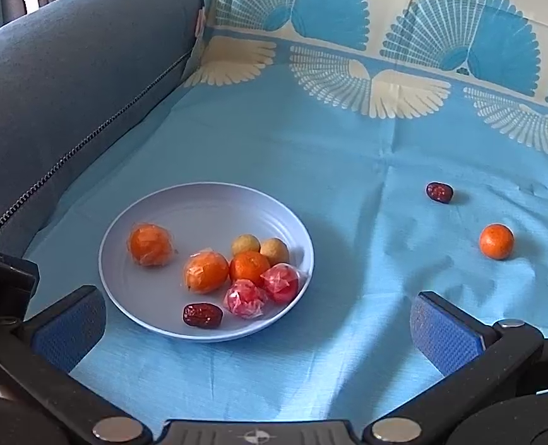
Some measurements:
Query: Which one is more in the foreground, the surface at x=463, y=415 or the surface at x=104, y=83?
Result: the surface at x=463, y=415
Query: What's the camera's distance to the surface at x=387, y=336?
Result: 38.4 cm
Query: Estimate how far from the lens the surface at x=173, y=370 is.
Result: 36.2 cm
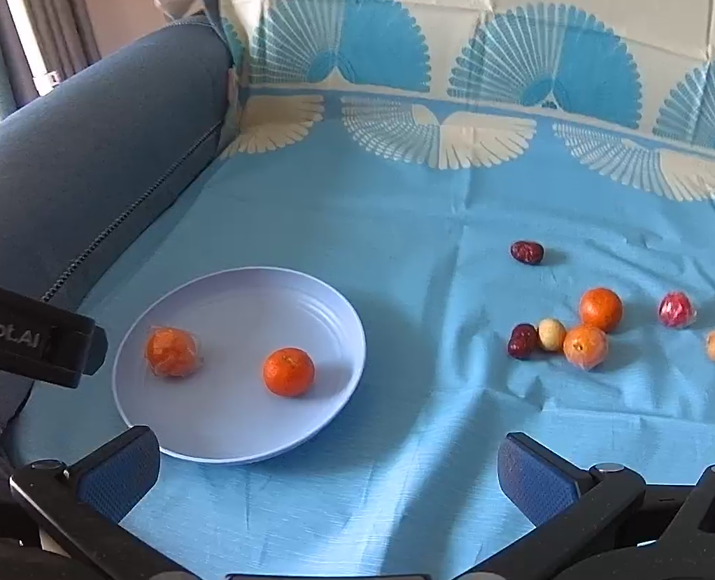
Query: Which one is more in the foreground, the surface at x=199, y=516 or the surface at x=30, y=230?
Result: the surface at x=199, y=516
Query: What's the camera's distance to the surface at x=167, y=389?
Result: 37.9 cm
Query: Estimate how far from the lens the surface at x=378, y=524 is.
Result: 29.5 cm
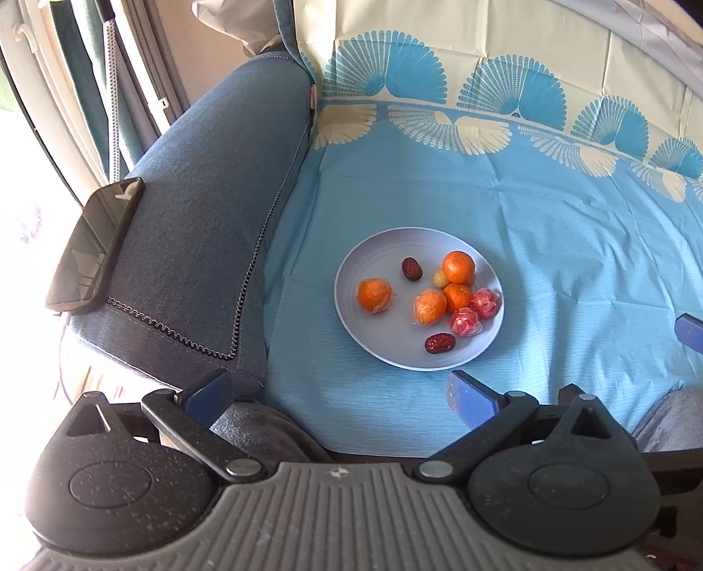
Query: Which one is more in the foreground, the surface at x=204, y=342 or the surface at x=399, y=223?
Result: the surface at x=204, y=342
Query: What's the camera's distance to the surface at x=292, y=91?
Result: 51.1 cm
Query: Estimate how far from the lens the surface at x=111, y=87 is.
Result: 44.6 cm
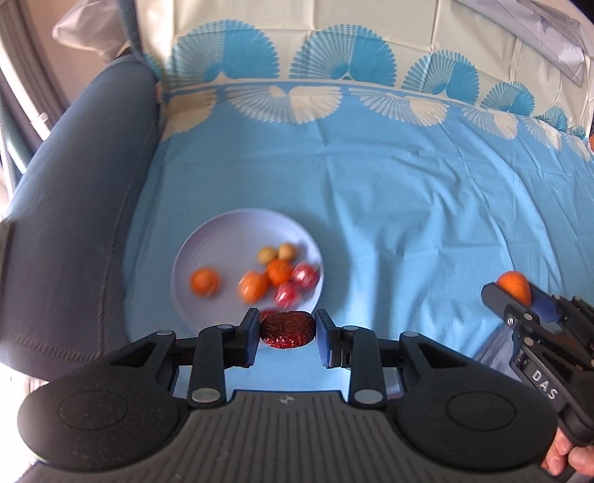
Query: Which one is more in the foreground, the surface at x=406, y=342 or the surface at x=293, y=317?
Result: the surface at x=406, y=342
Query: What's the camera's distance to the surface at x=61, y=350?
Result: 20.4 cm
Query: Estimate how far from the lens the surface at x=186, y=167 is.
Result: 46.6 cm
